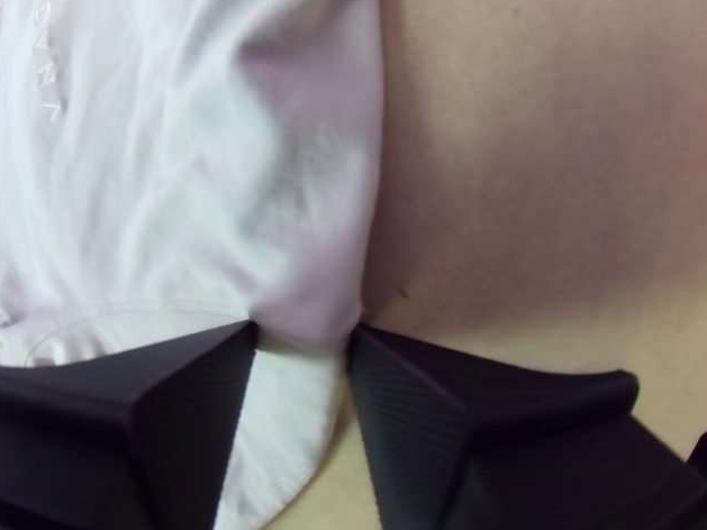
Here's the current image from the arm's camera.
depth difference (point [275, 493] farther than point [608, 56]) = 8.1 centimetres
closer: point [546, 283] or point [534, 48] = Point [534, 48]
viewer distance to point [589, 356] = 10.2 centimetres
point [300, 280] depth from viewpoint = 10.0 centimetres
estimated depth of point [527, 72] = 8.1 centimetres
